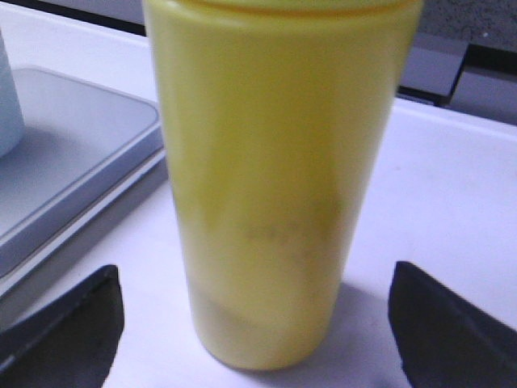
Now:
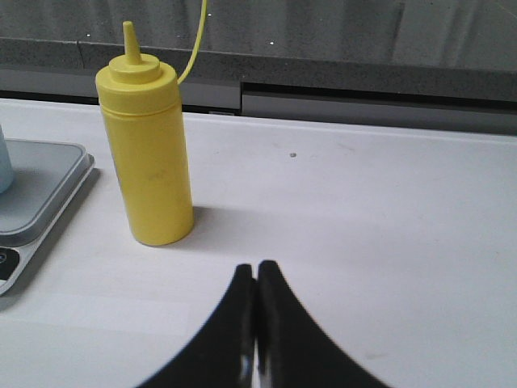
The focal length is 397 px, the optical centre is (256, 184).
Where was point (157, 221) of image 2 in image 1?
[244, 331]
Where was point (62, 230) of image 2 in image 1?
[76, 259]
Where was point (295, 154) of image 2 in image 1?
out of view
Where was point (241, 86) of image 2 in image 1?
[467, 54]
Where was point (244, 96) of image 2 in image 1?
[465, 75]
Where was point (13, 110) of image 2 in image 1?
[112, 40]
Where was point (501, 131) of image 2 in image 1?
out of view
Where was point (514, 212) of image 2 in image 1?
out of view
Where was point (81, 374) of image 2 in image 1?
out of view
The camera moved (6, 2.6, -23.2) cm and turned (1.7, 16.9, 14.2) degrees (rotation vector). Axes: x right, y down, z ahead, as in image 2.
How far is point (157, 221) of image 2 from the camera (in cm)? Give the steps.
Match in image 1: (244, 331)
Lens distortion: small
With the camera's turn undone = (244, 331) rotated by (-1.7, -16.9, -14.2) degrees = (164, 364)
Parallax in y = 364 − 221 = 143 px
Pixels from centre = 364 − 184 = 180 px
Depth = (focal length × move down − pixels from centre × move ahead) ÷ parallax = (397 × 2.6 − 180 × (-23.2)) ÷ 143 = (1032.2 − (-4176)) ÷ 143 = 5208.2 ÷ 143 = 36.4 cm
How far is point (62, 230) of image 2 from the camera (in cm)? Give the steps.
Match in image 1: (76, 259)
Lens distortion: small
With the camera's turn undone = (76, 259) rotated by (-1.7, -16.9, -14.2) degrees = (-60, 355)
Parallax in y = 355 − 230 = 125 px
Pixels from centre = 355 − 184 = 171 px
Depth = (focal length × move down − pixels from centre × move ahead) ÷ parallax = (397 × 2.6 − 171 × (-23.2)) ÷ 125 = (1032.2 − (-3967.2)) ÷ 125 = 4999.4 ÷ 125 = 40.0 cm
